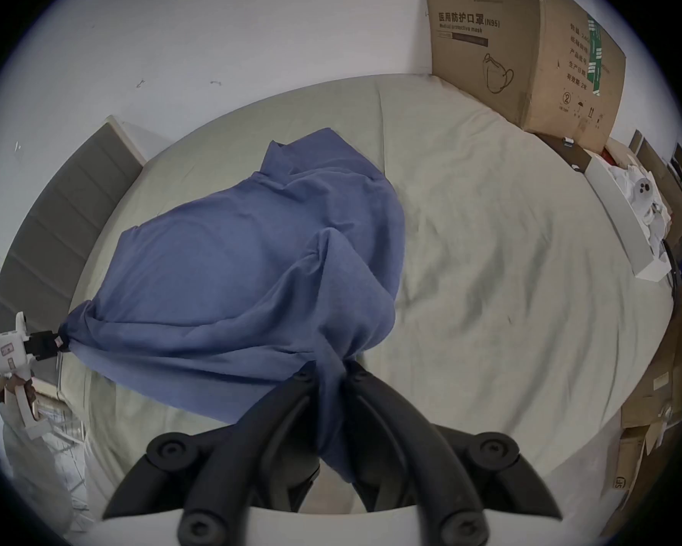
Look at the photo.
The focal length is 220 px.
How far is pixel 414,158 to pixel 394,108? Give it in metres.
0.234

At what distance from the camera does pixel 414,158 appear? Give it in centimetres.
30.2

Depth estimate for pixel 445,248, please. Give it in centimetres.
22.1

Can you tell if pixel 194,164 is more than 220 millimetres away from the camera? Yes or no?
yes

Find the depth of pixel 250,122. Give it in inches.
20.3

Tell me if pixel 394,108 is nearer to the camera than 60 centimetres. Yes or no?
yes

